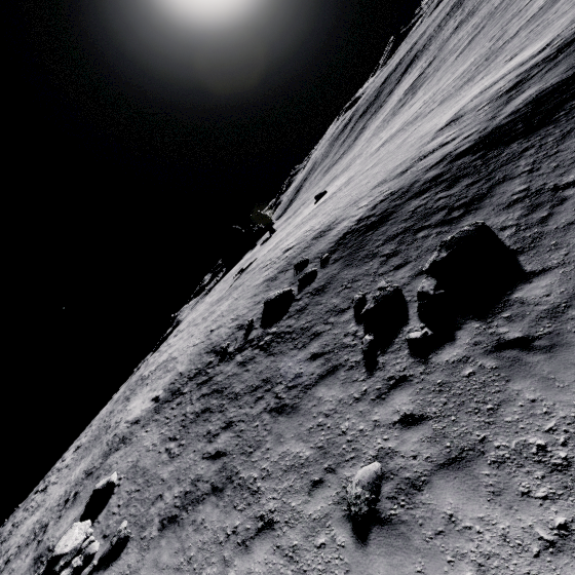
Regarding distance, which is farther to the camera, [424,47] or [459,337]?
[424,47]

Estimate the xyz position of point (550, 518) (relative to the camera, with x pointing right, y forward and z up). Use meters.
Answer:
(3.34, 4.37, -2.93)

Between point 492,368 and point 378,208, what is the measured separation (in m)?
11.3

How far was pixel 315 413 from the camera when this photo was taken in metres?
8.60

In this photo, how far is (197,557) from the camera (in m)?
7.45

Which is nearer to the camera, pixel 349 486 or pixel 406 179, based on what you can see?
pixel 349 486

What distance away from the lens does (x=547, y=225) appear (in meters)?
8.10

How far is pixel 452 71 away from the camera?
107 ft

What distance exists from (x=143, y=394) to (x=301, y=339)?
14.7m

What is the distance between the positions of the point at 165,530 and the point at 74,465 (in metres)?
17.8

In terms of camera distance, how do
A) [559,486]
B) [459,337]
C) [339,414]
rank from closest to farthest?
[559,486] < [459,337] < [339,414]

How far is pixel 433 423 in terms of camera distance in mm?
6358

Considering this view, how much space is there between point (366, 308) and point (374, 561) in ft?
20.5

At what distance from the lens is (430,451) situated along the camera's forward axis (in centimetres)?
600

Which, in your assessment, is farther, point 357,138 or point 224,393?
point 357,138

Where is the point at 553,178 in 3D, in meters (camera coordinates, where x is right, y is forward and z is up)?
(7.20, 9.12, 2.97)

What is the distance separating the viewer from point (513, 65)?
17836 millimetres

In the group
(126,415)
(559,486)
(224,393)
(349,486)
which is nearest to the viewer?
(559,486)

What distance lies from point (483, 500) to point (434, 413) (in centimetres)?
168

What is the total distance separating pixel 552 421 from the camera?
5154 mm

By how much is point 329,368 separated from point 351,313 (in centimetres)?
224

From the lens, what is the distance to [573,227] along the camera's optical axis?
755 cm

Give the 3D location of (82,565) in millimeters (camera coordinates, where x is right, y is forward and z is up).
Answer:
(-6068, 9648, -8198)
